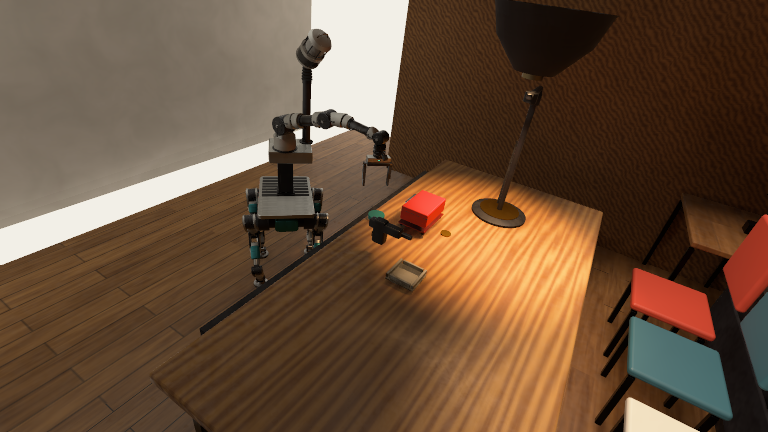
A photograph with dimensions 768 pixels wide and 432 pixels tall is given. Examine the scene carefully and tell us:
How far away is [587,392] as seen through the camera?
234.5 centimetres

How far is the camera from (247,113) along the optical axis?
460.8 centimetres

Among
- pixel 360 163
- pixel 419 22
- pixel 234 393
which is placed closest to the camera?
pixel 234 393

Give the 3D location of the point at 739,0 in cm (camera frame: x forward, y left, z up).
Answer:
(264.8, -246.5, 149.4)

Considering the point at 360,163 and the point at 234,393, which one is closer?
the point at 234,393

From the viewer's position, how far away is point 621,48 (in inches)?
121.72

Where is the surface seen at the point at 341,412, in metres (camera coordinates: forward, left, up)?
(1.281, 0.143, -0.659)

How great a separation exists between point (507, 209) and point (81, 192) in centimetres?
358.6

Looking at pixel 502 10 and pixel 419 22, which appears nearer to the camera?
pixel 502 10

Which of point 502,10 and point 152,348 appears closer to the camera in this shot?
point 502,10

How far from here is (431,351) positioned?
153.9cm

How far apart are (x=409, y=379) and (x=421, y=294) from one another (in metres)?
0.468

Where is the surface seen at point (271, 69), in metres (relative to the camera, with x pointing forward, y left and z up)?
(4.676, 1.378, 1.794)

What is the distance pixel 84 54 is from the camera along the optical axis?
3.015m

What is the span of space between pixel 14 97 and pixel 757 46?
5309 mm

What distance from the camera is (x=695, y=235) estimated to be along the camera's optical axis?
2.627m

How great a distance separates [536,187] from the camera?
3901 millimetres

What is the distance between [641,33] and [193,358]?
3700 millimetres

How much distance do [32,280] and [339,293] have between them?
231.0 cm

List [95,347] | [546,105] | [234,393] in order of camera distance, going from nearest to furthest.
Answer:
[234,393] < [95,347] < [546,105]

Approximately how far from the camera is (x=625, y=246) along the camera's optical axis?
3.680 m

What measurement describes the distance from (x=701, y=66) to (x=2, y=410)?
190.77 inches

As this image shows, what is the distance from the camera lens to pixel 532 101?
2011 mm
